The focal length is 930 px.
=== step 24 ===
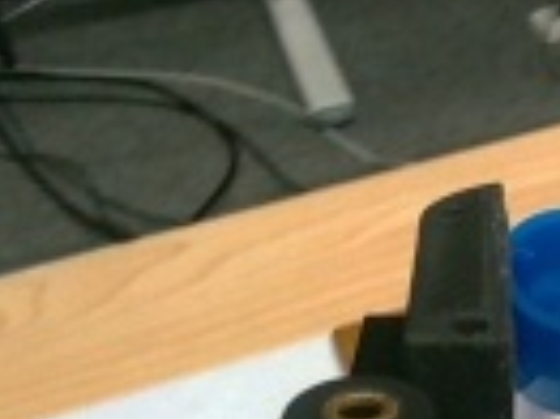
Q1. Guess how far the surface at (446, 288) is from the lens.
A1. approx. 8 cm

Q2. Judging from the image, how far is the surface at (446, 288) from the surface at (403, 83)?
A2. approx. 146 cm

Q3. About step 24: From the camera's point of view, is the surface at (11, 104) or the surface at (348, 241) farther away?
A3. the surface at (11, 104)

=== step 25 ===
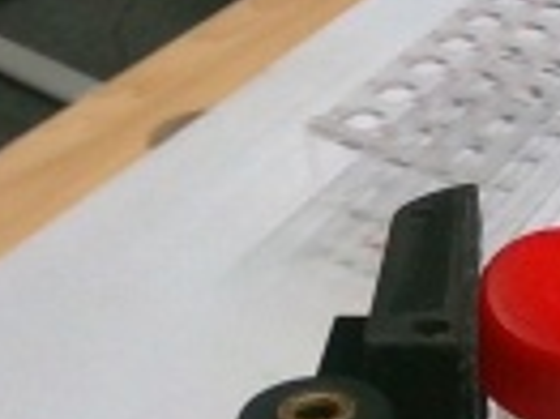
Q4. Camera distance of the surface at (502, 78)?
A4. approx. 39 cm

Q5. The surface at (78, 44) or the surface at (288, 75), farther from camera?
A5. the surface at (78, 44)

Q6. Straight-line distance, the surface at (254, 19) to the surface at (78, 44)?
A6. approx. 131 cm

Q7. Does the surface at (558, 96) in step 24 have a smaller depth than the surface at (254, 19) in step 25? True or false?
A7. false

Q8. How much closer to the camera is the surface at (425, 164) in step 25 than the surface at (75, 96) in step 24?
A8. 128 cm

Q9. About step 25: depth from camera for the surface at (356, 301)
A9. approx. 40 cm

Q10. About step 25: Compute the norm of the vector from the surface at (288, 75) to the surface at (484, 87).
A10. approx. 18 cm

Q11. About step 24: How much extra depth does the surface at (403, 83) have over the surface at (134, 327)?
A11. approx. 113 cm

